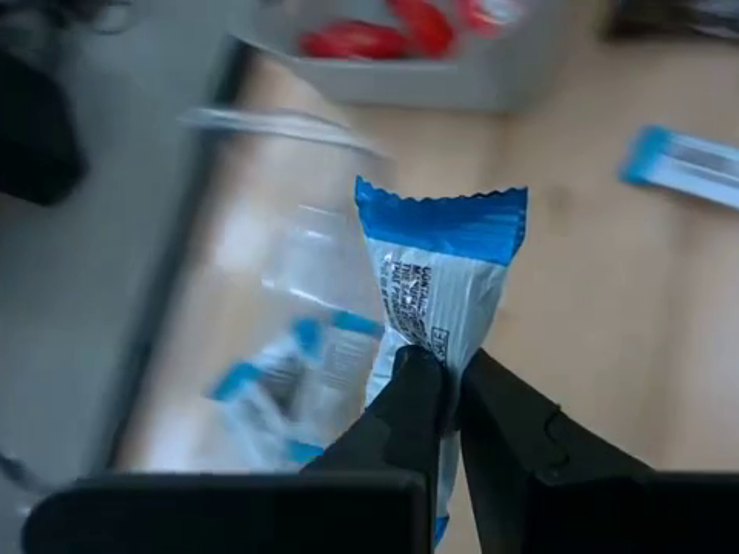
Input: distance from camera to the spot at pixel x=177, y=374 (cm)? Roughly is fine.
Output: 39 cm
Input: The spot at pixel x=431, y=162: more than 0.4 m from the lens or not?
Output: no
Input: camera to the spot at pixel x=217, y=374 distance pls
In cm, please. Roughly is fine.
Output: 37 cm
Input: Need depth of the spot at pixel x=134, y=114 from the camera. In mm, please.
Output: 2108 mm
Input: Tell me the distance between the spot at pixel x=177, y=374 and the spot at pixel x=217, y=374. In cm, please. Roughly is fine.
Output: 4 cm
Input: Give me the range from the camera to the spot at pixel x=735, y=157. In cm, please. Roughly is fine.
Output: 22 cm
